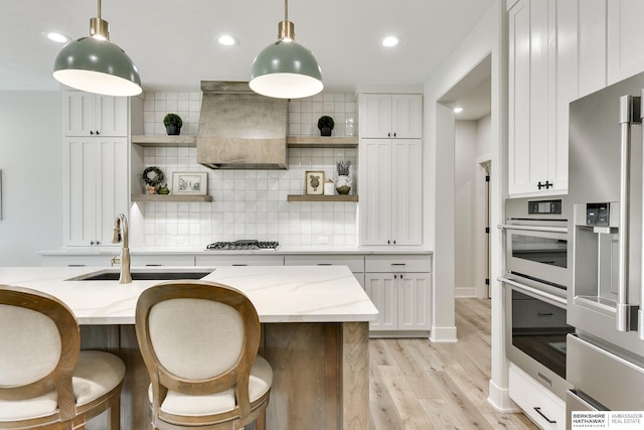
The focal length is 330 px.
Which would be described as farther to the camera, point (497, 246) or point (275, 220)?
point (275, 220)

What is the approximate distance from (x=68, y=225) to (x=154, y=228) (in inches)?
32.3

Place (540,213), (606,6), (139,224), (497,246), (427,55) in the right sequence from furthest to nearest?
(139,224) → (427,55) → (497,246) → (540,213) → (606,6)

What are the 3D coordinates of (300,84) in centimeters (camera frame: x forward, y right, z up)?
(181, -12, 72)

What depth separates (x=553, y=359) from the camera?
1679mm

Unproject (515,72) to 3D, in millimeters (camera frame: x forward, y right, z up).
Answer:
(2023, 1192, 879)

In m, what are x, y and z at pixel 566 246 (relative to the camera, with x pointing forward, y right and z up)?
(1.59, 1.18, -0.15)

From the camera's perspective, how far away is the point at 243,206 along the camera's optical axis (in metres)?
3.93

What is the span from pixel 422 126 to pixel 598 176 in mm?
2565

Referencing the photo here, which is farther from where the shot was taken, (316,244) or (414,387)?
(316,244)

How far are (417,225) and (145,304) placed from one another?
9.88 ft

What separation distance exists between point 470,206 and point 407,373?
10.3ft

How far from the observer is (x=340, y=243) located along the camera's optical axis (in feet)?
13.1

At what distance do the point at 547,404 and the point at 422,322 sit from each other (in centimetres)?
172

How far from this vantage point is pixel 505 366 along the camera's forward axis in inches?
84.0

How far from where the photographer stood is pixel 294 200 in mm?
3670

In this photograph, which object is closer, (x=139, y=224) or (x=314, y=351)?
(x=314, y=351)

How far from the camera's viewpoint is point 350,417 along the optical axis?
137 cm

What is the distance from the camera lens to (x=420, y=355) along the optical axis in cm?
303

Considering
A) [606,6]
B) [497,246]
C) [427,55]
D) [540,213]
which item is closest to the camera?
[606,6]

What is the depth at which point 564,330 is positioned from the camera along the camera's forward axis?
62.7 inches

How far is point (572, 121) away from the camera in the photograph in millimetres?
1334

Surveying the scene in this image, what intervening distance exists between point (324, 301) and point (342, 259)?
1.96m
